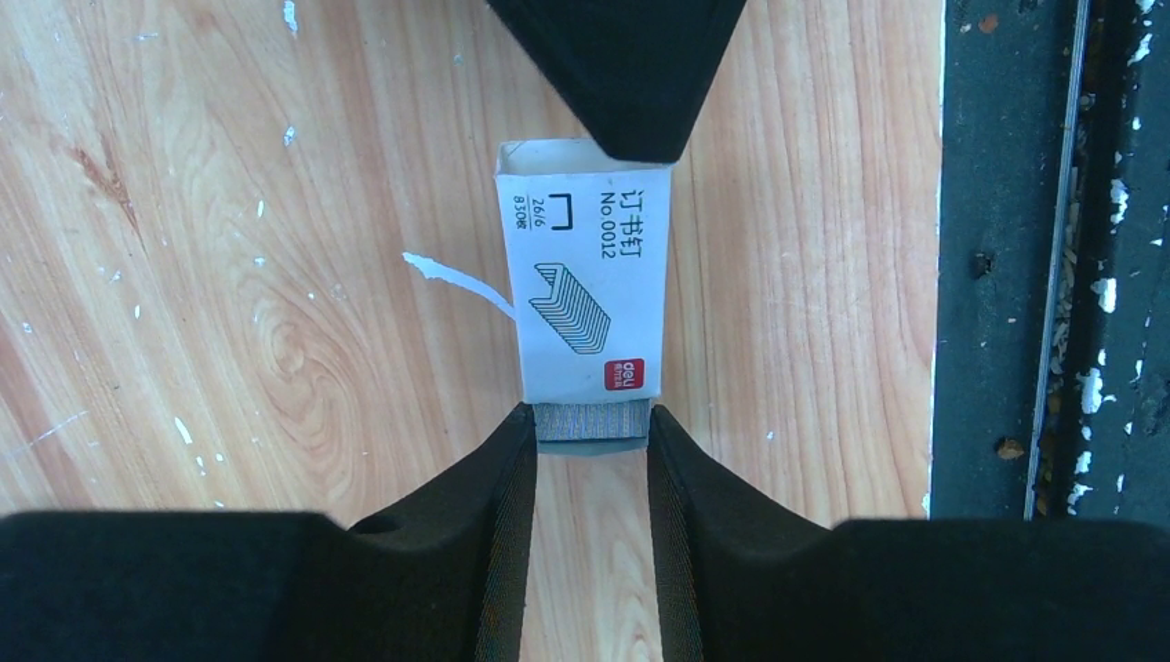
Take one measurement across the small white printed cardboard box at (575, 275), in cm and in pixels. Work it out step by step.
True size: about 3.0 cm
Edges: (509, 273), (664, 279)
Size in pixels = sqrt((664 - 509)^2 + (279 - 273)^2) = 155 px
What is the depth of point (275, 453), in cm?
17.8
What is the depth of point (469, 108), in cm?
13.5
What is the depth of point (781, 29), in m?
0.119
